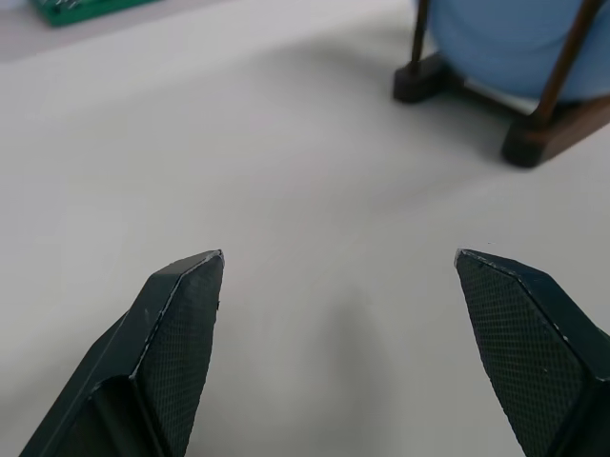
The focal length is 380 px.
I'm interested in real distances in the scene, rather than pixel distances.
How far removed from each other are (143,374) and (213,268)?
0.040 metres

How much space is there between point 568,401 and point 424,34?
0.856 feet

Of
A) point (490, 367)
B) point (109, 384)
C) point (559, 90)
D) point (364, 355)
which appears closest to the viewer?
point (109, 384)

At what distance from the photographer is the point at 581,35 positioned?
18.4 centimetres

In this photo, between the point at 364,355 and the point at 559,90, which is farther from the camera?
the point at 559,90

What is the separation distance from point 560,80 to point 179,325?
9.05 inches

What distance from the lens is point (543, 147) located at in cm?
22.4

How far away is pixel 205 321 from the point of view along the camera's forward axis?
0.087m

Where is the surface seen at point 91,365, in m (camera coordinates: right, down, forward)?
(-0.034, 0.022, 0.060)

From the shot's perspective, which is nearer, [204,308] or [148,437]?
[148,437]

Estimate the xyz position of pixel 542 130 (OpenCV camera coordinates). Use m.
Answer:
(0.141, -0.058, 0.224)

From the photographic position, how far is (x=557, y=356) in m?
0.063

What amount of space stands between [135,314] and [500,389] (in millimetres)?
76

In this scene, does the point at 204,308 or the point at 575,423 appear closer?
the point at 575,423

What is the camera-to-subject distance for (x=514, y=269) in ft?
0.261

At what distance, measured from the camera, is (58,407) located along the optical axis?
0.180ft

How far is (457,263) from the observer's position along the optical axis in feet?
0.340

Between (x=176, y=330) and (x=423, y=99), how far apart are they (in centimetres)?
27.2

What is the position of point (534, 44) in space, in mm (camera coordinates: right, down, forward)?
(127, -103, 209)

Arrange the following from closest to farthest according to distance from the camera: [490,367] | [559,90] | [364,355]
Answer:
[490,367], [364,355], [559,90]

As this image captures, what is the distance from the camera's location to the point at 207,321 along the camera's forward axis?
0.291ft

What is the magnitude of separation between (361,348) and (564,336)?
8.6 centimetres

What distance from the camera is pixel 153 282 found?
2.92 inches
